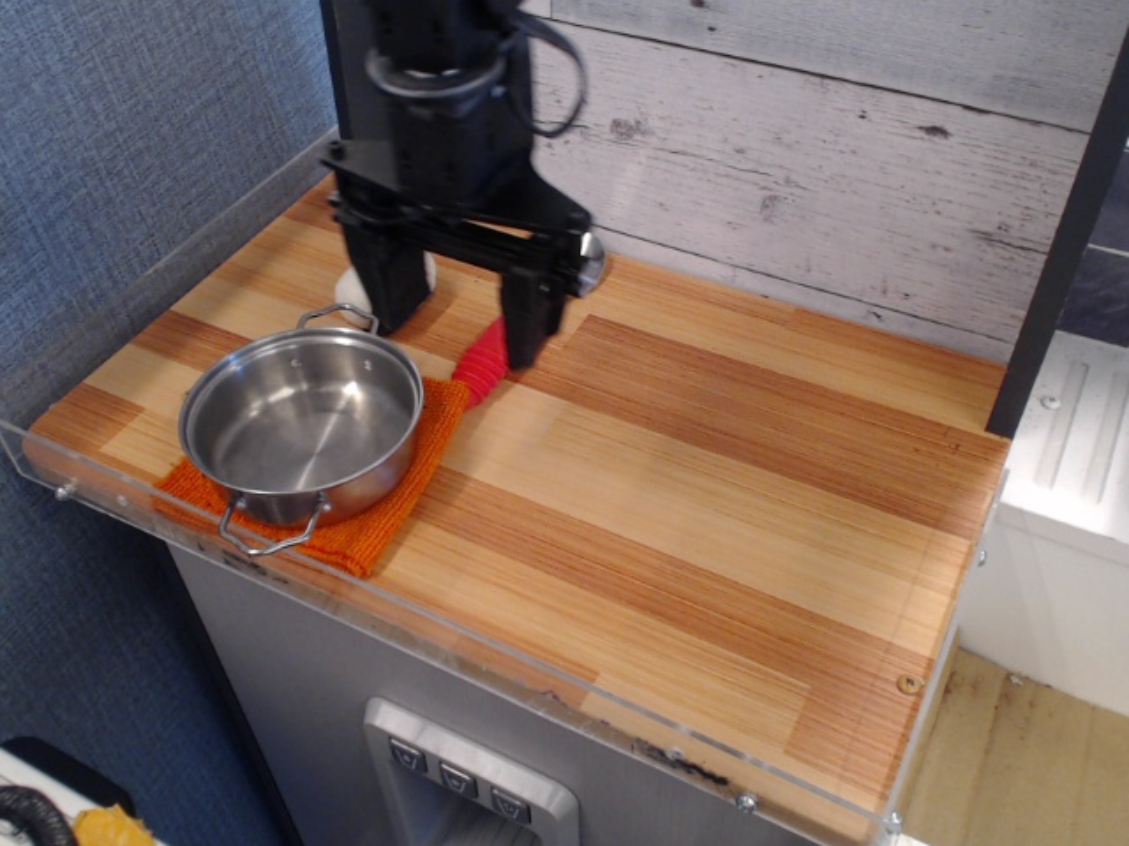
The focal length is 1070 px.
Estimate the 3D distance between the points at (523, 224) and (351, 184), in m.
0.071
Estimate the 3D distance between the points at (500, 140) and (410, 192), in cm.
3.3
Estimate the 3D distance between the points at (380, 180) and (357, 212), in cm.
1.8
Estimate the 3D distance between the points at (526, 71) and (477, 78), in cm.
4.1
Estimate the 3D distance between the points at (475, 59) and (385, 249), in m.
0.087
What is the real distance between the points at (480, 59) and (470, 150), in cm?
2.7
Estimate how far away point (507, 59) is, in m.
0.328
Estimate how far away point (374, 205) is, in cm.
36.8
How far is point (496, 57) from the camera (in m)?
0.314
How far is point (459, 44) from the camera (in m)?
0.299
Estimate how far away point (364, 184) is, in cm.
36.8
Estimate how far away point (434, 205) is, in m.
0.341
